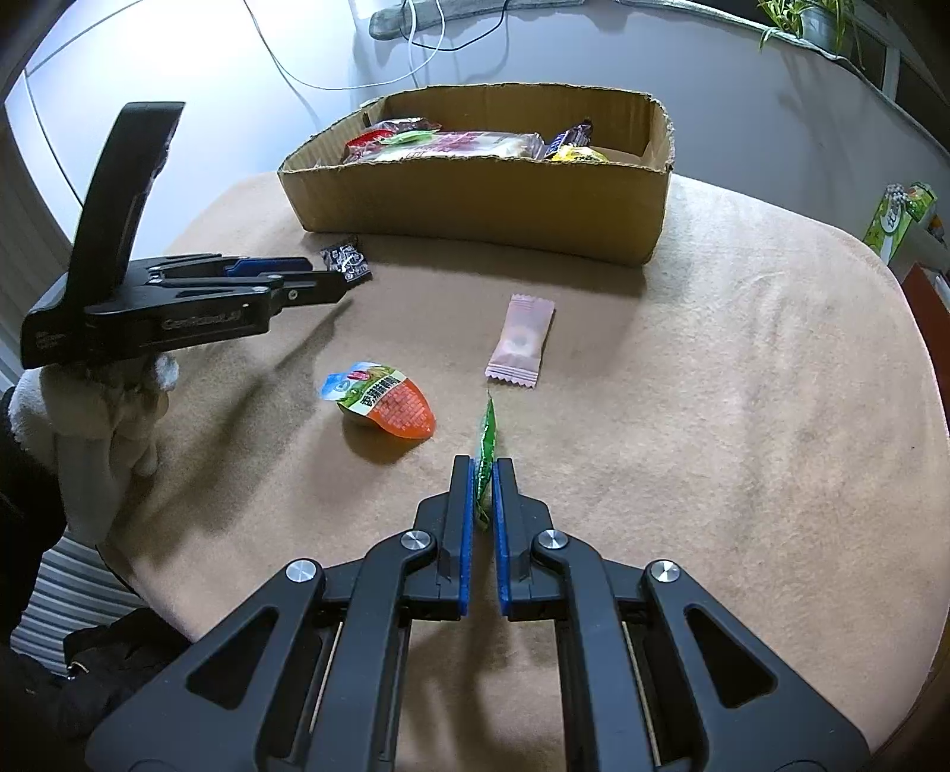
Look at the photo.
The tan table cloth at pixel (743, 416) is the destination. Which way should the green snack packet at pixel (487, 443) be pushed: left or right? right
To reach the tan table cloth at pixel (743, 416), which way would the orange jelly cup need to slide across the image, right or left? right
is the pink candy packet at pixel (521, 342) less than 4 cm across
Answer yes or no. yes
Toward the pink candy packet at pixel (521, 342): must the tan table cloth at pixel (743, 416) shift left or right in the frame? left
